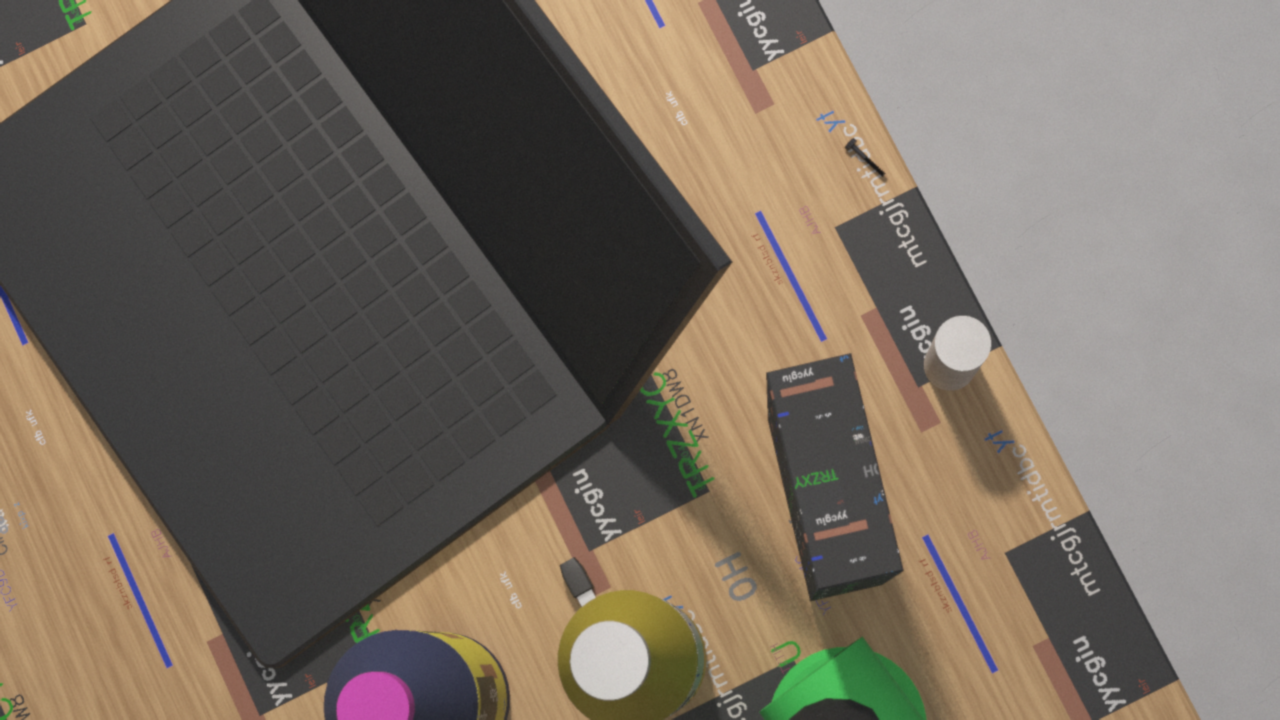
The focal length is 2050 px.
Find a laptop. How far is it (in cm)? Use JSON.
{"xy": [341, 279], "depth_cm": 104.6}
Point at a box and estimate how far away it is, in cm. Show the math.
Pixel: (831, 477)
Edges: (805, 364), (857, 590)
Apparent span = sqrt((857 - 805)**2 + (590 - 364)**2) = 232 px
True span ~ 9.6 cm
Depth = focal length * true span / apparent span = 2050 * 9.6 / 232 = 84.8 cm
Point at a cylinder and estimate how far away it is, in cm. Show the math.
Pixel: (957, 353)
Edges: (933, 341), (981, 365)
Apparent span = sqrt((981 - 933)**2 + (365 - 341)**2) = 54 px
True span ~ 2.5 cm
Depth = focal length * true span / apparent span = 2050 * 2.5 / 54 = 94.9 cm
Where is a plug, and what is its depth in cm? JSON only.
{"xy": [577, 580], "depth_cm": 101.5}
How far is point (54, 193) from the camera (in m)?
1.062
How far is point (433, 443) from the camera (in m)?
1.031
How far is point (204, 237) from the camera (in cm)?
105.3
